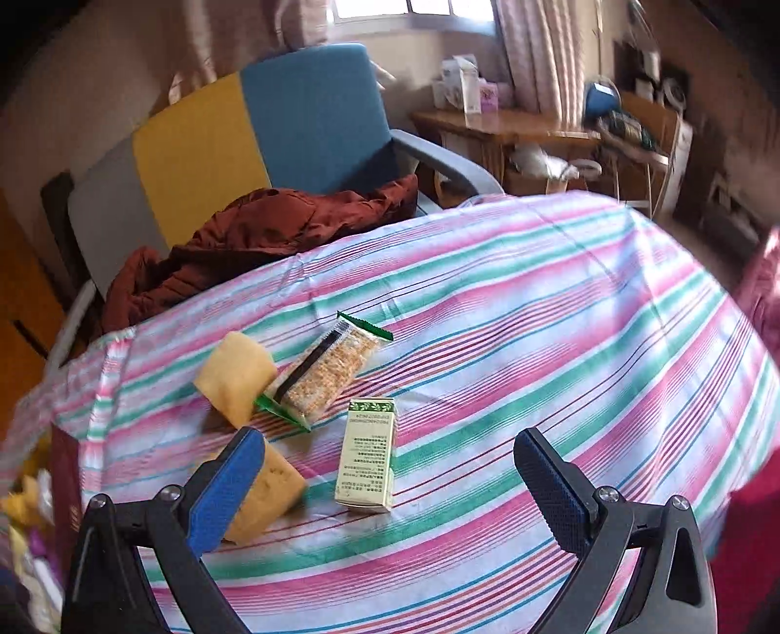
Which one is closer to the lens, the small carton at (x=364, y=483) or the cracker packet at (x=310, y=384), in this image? the small carton
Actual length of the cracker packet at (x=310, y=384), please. 10.7cm
